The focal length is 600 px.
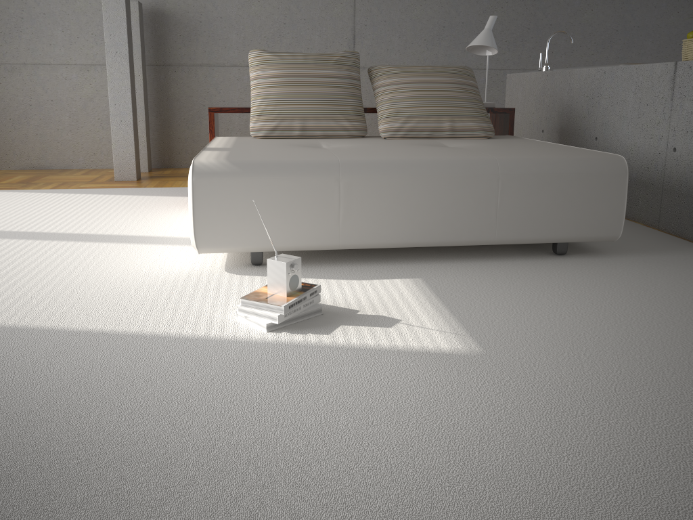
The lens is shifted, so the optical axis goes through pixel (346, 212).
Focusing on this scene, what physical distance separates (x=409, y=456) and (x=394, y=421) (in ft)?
0.49

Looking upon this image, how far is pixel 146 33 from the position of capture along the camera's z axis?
6249 millimetres

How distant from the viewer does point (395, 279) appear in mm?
2695

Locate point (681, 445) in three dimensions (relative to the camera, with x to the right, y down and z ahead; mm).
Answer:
(803, 559, 1432)

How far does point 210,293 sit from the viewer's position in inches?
98.1

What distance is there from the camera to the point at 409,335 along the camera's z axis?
2.07m

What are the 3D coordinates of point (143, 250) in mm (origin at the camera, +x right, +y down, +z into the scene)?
(-1071, 204, 3151)

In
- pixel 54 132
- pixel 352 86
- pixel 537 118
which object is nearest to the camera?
pixel 352 86

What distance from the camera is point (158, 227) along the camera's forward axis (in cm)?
370

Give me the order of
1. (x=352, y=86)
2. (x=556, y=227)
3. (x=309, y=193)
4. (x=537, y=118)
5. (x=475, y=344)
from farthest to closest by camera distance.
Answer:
(x=537, y=118), (x=352, y=86), (x=556, y=227), (x=309, y=193), (x=475, y=344)

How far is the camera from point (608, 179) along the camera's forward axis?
2959mm

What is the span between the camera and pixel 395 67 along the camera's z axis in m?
4.26

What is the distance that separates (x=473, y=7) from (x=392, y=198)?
4593mm

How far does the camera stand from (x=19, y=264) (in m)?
2.89

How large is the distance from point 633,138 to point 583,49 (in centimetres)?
340

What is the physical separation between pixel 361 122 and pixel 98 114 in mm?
3588

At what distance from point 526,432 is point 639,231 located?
8.46 feet

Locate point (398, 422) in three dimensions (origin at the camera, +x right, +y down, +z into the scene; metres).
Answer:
(0.13, 0.54, 1.52)

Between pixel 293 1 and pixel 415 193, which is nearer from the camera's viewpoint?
pixel 415 193

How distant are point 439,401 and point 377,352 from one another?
35 centimetres

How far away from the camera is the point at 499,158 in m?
2.92

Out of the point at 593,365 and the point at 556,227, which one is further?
the point at 556,227

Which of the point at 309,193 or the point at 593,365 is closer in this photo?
the point at 593,365
